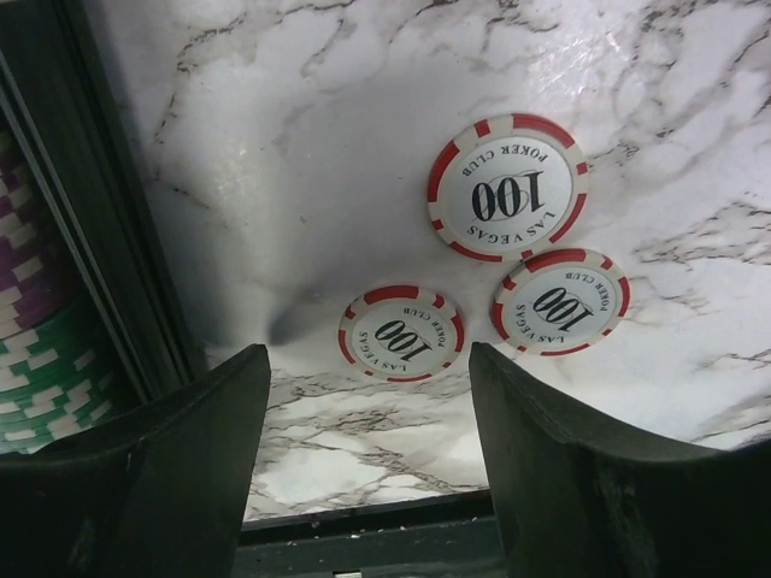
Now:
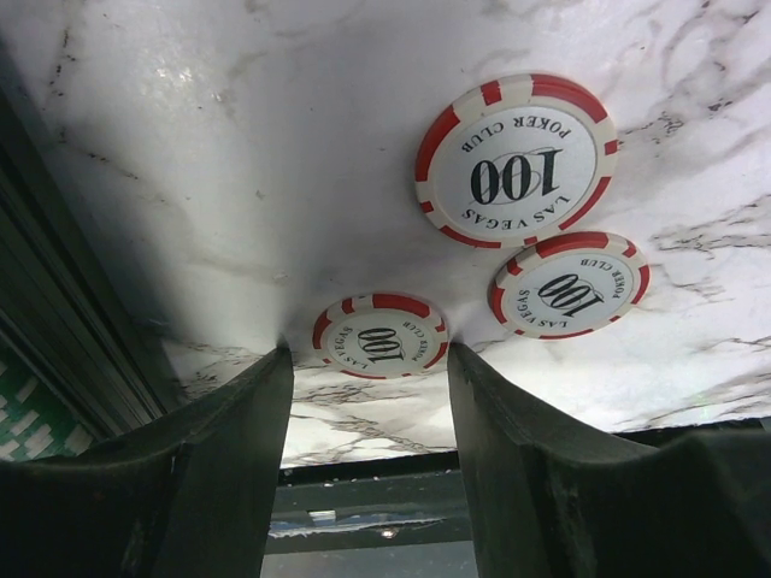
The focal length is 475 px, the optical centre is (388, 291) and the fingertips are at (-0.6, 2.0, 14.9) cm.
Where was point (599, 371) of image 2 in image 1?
[608, 392]
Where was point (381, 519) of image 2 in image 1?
out of view
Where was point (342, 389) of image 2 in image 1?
[369, 415]
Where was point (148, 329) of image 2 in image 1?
[202, 350]
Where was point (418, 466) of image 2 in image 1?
[444, 514]
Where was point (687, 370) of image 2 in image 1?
[694, 390]
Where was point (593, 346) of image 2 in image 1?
[597, 363]
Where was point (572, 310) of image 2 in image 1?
[566, 324]
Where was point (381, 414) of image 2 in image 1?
[405, 445]
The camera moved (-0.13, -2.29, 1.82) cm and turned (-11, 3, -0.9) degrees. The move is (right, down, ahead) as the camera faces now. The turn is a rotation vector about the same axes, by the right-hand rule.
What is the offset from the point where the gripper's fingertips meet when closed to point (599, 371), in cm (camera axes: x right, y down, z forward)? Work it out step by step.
Same point in image 1: (608, 392)
Lens distortion: small
Corrected for the turn = (608, 392) rotated by (11, -3, 0.9) degrees = (573, 301)
Parallax in y = 301 - 371 = -70 px
Pixels from centre = 301 - 291 = 10 px
Depth = (focal length * move down - pixels from centre * move ahead) / parallax = (475 * (-2.29) - 10 * 1.82) / (-70) = (-1087.75 - 18.2) / (-70) = -1105.95 / (-70) = 15.8 cm
Right of the camera = (x - centre x) * depth / focal length = (599 - 388) * 15.8 / 475 = 7.0 cm
Down from the camera = (y - centre y) * depth / focal length = (371 - 291) * 15.8 / 475 = 2.7 cm
Offset = (right, down, depth) - fingertips = (7.0, 2.7, 15.8) - (-0.6, 2.0, 14.9) = (7.6, 0.7, 0.9) cm
Between the fingers? no
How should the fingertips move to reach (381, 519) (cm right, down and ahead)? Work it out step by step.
Same point in image 1: out of view, so can't triangulate
Depth: about 28.6 cm
Right of the camera: about -0.5 cm
Down from the camera: about 13.9 cm
Offset = (right, down, depth) - fingertips = (-0.5, 13.9, 28.6) - (-0.6, 2.0, 14.9) = (0.1, 11.9, 13.7) cm
Between the fingers? no
